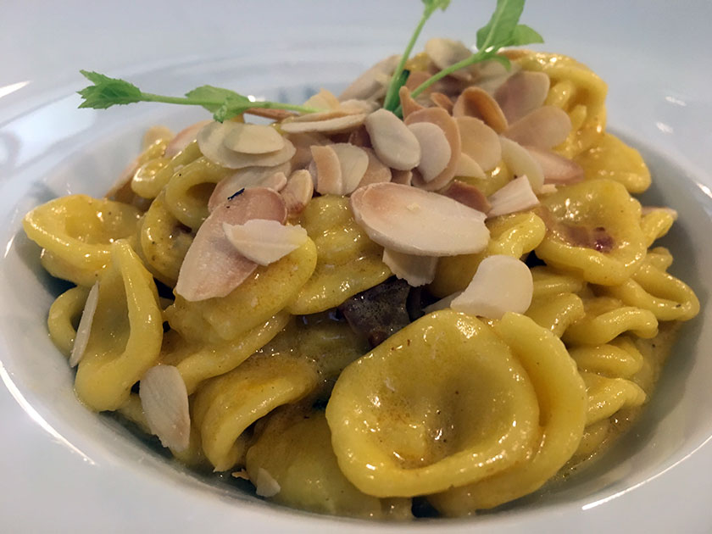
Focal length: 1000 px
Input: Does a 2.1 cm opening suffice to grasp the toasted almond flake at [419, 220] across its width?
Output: yes
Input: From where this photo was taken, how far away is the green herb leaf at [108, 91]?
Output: Looks like 14.7 cm.
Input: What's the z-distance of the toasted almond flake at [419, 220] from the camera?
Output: The depth is 13.9 cm.
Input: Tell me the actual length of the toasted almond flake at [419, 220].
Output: Around 2.0 cm, longest side.
